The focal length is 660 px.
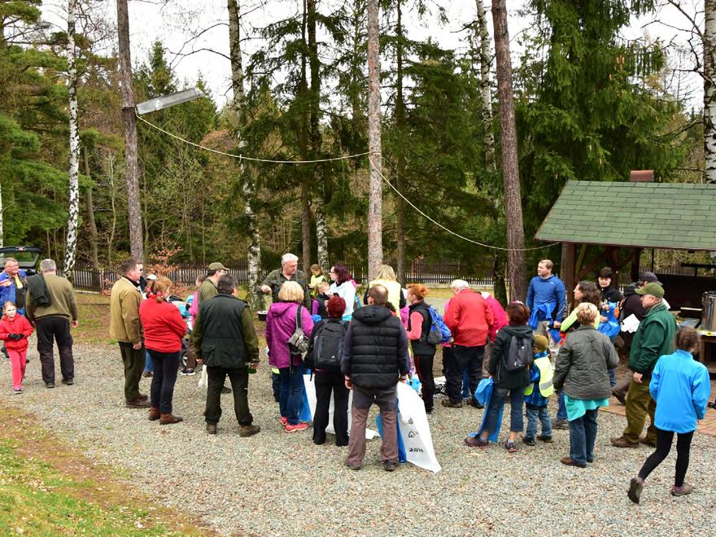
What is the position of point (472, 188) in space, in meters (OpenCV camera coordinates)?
(4.85, -3.41, 28.22)

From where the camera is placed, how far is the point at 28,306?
8855 millimetres

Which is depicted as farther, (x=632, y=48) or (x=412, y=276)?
(x=412, y=276)

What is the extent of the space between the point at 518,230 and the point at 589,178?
2.69 m

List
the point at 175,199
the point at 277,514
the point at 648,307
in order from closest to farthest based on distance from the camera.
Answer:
the point at 277,514
the point at 648,307
the point at 175,199

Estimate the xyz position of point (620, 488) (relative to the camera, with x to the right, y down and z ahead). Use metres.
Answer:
(2.32, 1.95, 5.91)

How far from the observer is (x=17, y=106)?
20933mm

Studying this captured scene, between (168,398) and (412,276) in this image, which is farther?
(412,276)

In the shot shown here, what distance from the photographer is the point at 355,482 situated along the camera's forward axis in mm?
5998

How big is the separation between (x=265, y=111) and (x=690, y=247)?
35.2 ft

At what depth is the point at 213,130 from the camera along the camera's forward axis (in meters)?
35.2

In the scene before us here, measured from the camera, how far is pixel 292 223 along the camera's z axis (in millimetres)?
28148

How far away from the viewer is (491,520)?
5.29 m

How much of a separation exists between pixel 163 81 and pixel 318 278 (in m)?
31.4

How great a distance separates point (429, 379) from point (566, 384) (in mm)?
2108

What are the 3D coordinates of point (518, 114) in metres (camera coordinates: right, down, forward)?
(3.58, -3.44, 14.84)

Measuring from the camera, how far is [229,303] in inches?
271

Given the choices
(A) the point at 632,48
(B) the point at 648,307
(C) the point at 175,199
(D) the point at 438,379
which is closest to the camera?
(B) the point at 648,307

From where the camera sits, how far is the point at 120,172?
30.9 meters

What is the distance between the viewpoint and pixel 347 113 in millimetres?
16843

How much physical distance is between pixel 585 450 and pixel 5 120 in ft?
65.7

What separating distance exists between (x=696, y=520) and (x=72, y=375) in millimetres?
8012
